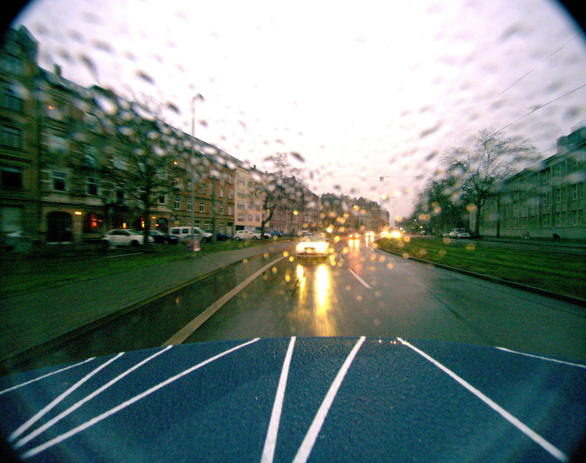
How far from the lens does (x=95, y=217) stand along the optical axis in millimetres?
27761

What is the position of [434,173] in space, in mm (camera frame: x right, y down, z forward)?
(34364, -14709, 50351)

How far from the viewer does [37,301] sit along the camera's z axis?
15.4ft

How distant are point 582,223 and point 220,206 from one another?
174ft

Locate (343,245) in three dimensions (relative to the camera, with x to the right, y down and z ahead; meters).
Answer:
(5.83, 1.37, 24.04)

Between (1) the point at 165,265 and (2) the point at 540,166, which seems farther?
(2) the point at 540,166

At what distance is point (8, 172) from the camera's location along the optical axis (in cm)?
1835

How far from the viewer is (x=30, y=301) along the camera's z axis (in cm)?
476

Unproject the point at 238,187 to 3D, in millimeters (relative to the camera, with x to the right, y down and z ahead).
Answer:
(-12147, -9996, 44910)

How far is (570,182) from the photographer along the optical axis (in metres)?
28.3

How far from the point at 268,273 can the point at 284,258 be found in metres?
4.54

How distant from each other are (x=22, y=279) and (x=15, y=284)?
765mm

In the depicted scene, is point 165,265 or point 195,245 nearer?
point 165,265

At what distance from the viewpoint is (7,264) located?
8793mm

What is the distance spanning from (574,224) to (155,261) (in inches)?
1909

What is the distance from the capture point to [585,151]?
25642mm

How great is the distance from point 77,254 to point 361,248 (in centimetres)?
2017

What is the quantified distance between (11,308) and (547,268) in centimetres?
1613

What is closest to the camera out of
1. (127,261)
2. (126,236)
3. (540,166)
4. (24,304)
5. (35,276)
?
(24,304)

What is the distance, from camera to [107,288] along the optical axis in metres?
5.81

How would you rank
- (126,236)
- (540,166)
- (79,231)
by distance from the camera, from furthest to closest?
1. (540,166)
2. (79,231)
3. (126,236)

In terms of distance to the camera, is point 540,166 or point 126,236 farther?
point 540,166

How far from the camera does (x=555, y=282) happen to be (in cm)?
591
